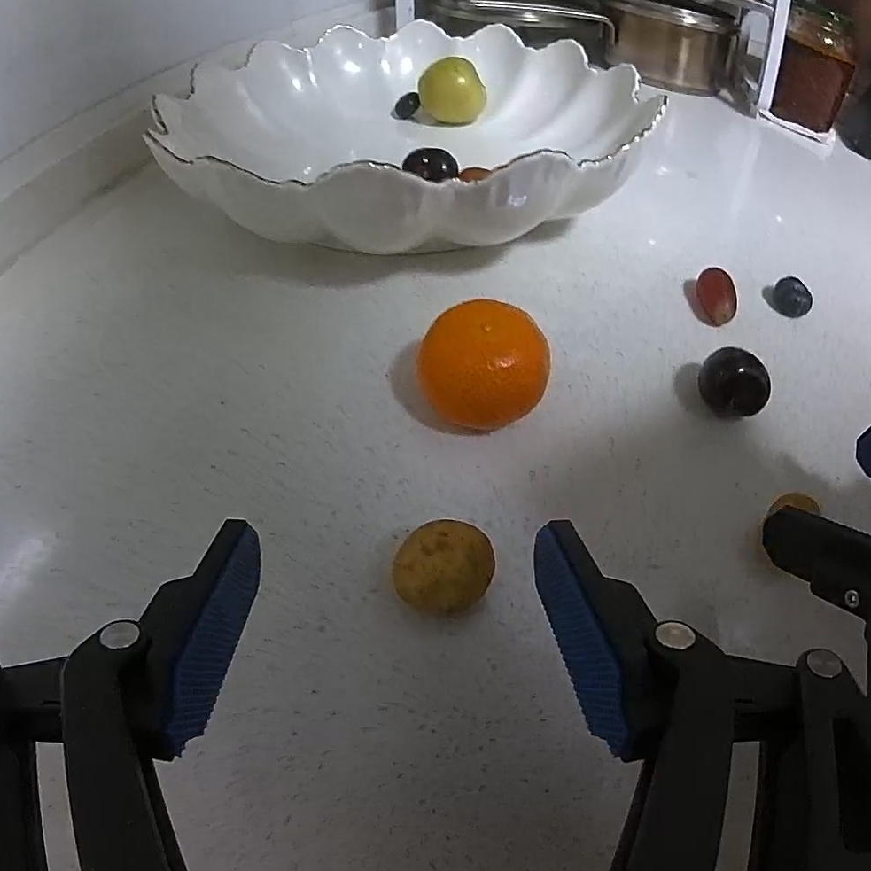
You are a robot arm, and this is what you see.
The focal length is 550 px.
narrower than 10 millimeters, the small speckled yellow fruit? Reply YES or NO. NO.
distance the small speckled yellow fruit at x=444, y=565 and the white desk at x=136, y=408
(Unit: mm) 139
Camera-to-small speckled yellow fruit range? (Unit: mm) 132
